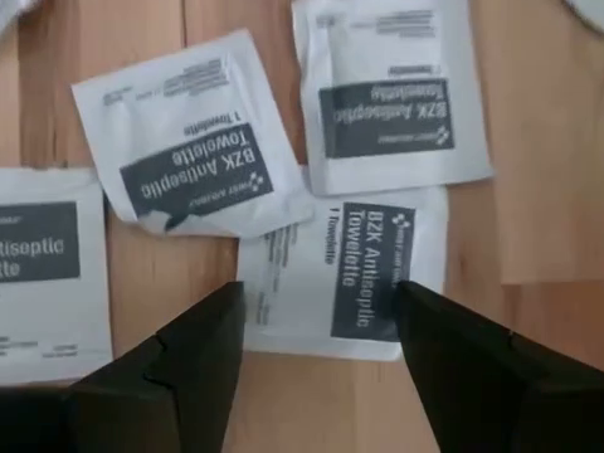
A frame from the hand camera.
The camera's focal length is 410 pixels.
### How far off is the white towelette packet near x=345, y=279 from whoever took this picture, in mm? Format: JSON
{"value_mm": 113}

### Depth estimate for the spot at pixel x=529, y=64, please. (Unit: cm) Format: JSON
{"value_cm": 12.2}

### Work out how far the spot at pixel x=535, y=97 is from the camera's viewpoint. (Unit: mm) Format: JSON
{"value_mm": 122}

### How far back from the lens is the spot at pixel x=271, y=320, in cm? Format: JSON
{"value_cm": 11.1}

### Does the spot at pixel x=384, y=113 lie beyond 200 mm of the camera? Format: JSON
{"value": false}

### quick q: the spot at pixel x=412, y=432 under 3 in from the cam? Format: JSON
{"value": false}

